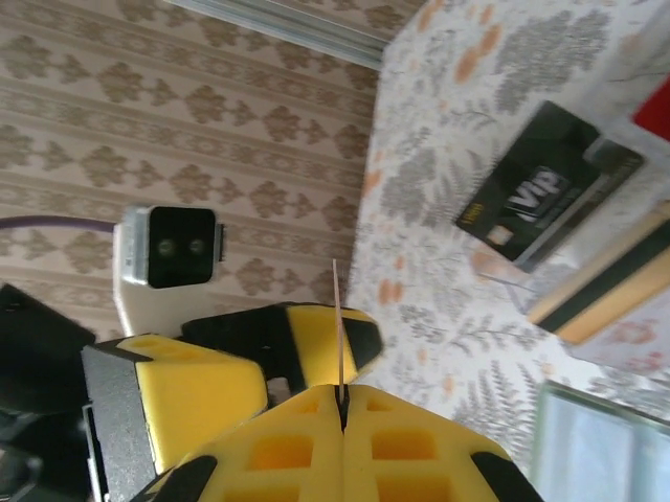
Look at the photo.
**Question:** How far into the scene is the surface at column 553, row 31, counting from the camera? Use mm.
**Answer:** 346 millimetres

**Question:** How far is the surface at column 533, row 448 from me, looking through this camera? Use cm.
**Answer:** 29.8 centimetres

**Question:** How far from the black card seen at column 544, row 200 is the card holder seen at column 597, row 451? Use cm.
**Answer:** 15.9 centimetres

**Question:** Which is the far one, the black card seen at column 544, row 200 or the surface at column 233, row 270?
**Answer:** the surface at column 233, row 270

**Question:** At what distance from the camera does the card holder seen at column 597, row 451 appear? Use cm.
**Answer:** 24.5 centimetres

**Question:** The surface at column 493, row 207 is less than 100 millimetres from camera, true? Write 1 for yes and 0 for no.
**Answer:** 0

